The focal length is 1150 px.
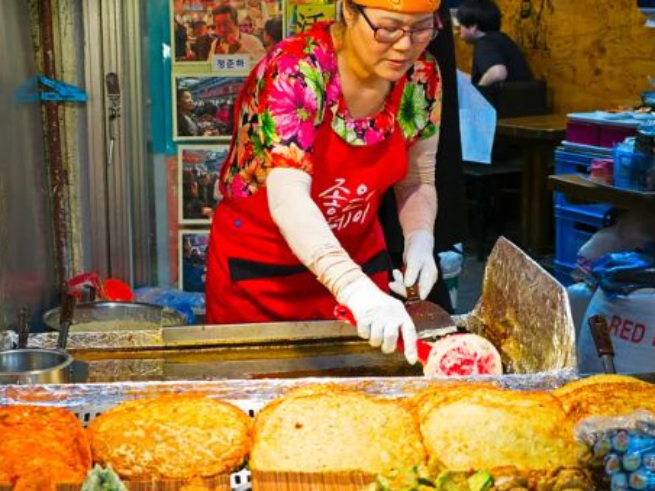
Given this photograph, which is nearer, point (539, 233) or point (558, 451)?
point (558, 451)

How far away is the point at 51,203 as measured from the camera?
15.5 ft

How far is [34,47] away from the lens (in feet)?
14.7

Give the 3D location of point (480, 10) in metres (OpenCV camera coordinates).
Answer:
(1.20, -1.85, 9.11)

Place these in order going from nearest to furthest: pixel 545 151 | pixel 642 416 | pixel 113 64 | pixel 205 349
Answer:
pixel 642 416
pixel 205 349
pixel 113 64
pixel 545 151

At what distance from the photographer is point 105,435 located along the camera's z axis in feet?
7.51

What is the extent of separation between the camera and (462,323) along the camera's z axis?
131 inches

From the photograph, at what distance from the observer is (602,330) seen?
2.88 metres

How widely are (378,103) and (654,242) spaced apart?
280 cm

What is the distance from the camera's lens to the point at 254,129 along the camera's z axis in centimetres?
320

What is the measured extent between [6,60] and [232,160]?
96cm

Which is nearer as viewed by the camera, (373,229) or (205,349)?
(205,349)

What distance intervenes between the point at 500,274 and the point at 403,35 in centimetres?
71

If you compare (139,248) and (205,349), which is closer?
(205,349)

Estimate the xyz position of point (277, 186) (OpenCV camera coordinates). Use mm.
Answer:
(-130, -155, 2999)

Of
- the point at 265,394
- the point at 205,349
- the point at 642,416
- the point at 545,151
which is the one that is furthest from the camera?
the point at 545,151

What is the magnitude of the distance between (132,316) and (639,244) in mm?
2904

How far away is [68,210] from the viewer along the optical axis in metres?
4.82

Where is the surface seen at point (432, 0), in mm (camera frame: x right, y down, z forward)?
(278, -648, 3062)

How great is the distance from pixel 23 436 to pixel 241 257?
1.37 meters

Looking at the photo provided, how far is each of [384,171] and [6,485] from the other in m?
1.74

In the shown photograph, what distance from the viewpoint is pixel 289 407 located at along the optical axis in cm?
237

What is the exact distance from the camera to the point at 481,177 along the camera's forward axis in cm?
890
